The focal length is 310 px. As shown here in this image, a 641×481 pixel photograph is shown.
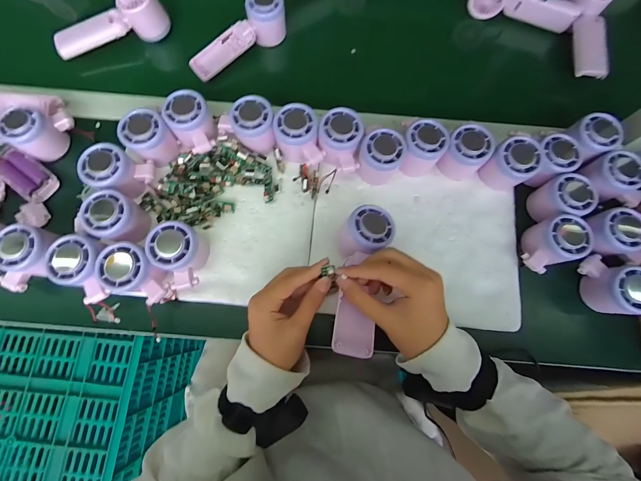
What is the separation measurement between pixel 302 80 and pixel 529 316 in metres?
0.757

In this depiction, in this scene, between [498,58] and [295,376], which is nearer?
[295,376]

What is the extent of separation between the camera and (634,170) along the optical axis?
1.319 ft

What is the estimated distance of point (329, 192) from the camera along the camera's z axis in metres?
0.423

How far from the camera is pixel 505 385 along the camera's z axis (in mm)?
307

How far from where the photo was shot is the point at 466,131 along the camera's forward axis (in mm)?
393

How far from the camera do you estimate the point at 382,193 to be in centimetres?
42.9

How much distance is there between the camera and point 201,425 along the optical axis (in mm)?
336

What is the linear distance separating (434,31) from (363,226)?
53.0 centimetres

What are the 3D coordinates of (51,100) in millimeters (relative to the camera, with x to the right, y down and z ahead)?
(-388, -203, 446)

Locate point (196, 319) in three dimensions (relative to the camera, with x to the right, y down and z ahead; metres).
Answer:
(-0.172, 0.109, 0.428)

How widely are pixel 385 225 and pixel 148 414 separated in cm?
78.4

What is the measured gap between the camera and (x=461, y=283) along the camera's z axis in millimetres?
399

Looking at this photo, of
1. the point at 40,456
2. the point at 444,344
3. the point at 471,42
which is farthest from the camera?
the point at 40,456

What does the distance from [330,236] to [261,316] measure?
140 mm

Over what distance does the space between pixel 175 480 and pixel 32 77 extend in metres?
1.792

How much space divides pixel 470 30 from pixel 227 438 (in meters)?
0.706

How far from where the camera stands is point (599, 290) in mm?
375

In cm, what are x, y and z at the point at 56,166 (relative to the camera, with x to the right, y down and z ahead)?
(-38.0, -10.6, 44.5)

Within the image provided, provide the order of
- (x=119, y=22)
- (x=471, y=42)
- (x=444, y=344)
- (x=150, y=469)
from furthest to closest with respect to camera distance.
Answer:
(x=471, y=42)
(x=119, y=22)
(x=150, y=469)
(x=444, y=344)

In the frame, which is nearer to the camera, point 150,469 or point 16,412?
point 150,469

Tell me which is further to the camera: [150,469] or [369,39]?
[369,39]

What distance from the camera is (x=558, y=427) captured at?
0.995 feet
